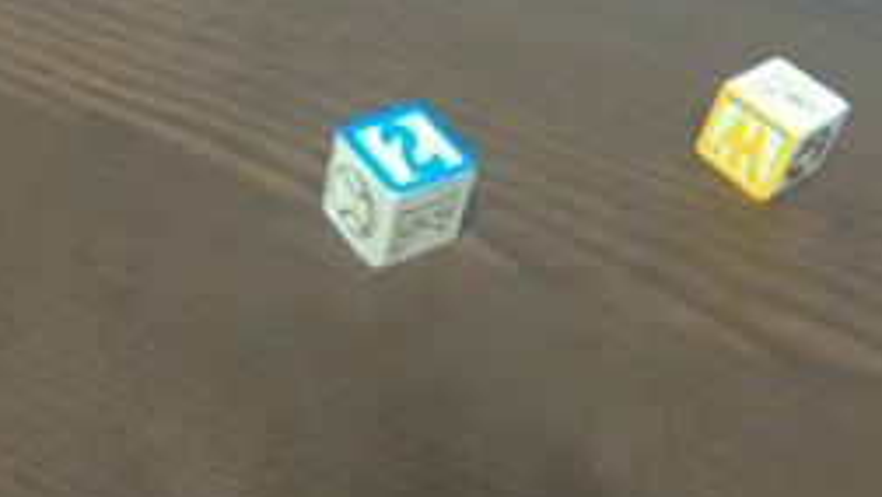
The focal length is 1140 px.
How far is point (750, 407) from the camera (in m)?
0.303
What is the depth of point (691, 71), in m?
0.415
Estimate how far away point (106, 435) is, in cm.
26.5
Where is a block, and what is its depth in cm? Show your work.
Location: (400, 169)
Opposite edges: (325, 209), (473, 155)
Size in pixels = √((473 - 325)² + (209 - 155)²) = 158 px
True size ≈ 4.5 cm
Distance = focal length · true size / size in pixels = 1140 · 4.5 / 158 = 32.5 cm
